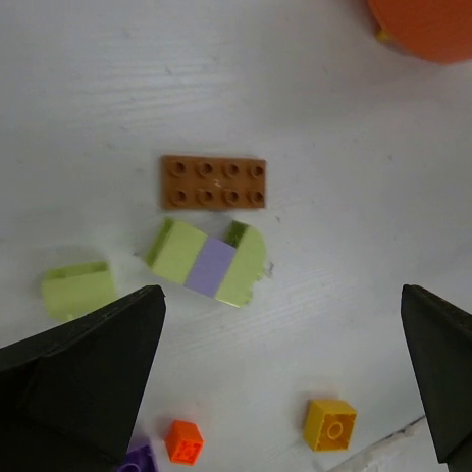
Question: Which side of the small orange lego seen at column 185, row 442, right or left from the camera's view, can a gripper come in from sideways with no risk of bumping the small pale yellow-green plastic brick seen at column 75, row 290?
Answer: right

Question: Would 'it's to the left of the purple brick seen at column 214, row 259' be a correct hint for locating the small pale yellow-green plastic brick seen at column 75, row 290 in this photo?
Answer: yes

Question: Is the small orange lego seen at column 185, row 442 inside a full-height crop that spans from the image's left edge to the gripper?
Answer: yes

